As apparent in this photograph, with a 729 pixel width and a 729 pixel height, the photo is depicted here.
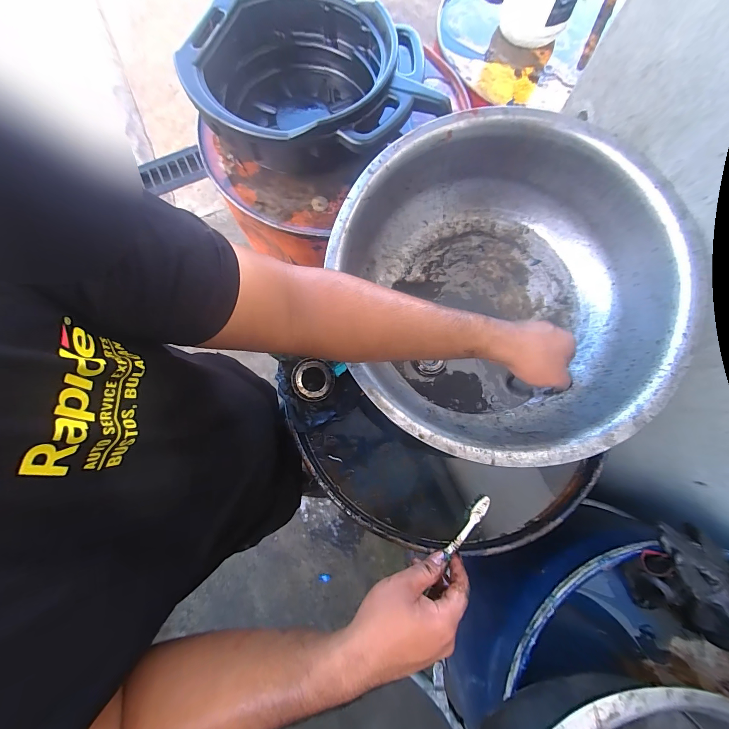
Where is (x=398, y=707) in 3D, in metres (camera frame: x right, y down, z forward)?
(0.114, 1.160, 1.062)

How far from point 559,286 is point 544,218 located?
130mm

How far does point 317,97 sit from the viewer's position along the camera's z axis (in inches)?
28.04

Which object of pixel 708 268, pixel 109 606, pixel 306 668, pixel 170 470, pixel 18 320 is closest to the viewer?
pixel 18 320

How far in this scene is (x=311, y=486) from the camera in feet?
4.036

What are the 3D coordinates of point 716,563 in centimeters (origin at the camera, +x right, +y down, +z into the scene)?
(50.4, 28.4, 45.0)

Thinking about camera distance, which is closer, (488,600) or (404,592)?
(404,592)

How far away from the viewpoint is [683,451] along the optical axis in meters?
0.610

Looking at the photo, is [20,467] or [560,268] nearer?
[20,467]

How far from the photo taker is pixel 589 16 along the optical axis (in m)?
0.894

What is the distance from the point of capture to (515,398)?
0.539 m

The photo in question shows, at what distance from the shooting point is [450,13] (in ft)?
2.706

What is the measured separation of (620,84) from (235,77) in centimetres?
71.6

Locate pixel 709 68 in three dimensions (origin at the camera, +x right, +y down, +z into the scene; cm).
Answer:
(41.0, -35.2, 37.3)

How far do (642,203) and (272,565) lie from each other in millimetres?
1516

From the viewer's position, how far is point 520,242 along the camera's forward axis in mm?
599

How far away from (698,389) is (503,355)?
0.468m

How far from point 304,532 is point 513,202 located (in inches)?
51.56

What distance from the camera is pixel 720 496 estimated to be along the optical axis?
581 millimetres

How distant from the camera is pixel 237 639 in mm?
313

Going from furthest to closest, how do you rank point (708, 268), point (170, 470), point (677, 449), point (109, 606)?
1. point (677, 449)
2. point (708, 268)
3. point (170, 470)
4. point (109, 606)

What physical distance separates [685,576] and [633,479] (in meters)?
0.354
